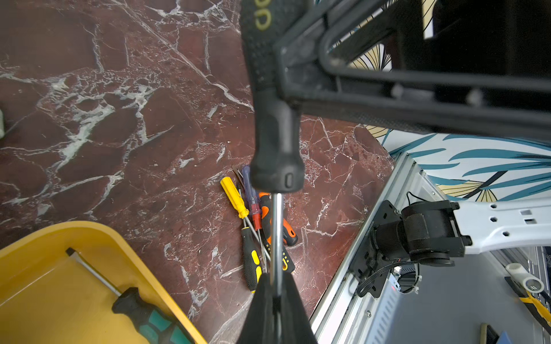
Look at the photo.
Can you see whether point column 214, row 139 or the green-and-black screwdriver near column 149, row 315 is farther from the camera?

point column 214, row 139

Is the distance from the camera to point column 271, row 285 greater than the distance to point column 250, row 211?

no

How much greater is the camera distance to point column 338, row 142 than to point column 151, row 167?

194mm

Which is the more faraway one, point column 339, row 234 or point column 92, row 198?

point column 339, row 234

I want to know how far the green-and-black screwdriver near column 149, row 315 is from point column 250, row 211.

163mm

